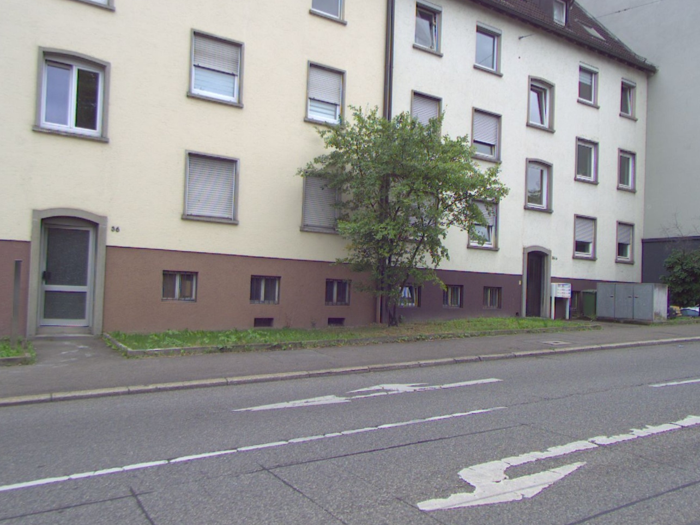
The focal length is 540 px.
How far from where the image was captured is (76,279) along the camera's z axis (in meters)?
11.9

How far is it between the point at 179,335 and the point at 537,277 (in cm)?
1410

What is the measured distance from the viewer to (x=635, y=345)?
42.4 feet

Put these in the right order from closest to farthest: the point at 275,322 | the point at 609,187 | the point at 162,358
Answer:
1. the point at 162,358
2. the point at 275,322
3. the point at 609,187

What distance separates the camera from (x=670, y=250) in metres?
20.7

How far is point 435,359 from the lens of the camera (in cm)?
1022

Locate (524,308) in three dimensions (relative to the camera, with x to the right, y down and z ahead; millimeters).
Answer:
(6427, 1636, 20247)

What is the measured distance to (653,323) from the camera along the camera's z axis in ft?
56.4

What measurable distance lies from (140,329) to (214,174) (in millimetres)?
4084

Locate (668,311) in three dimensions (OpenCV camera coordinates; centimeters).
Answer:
(1126, 167, 1968)

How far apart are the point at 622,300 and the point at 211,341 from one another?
1533cm

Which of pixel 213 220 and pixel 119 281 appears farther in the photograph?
pixel 213 220

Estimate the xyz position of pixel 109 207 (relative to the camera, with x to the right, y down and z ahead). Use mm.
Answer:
(-5505, -1195, 11992)

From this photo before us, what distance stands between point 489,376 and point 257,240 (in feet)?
24.7

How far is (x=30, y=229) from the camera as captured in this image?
11.1 metres

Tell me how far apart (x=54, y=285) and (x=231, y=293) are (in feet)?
13.4

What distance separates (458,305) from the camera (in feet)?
59.0

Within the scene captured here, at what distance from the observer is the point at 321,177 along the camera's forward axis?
15.2 metres

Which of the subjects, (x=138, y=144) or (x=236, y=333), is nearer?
(x=236, y=333)

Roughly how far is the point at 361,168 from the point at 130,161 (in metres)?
5.47

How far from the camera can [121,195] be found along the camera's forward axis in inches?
478

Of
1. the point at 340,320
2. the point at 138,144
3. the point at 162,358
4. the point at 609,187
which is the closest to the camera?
the point at 162,358

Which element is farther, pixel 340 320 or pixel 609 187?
pixel 609 187
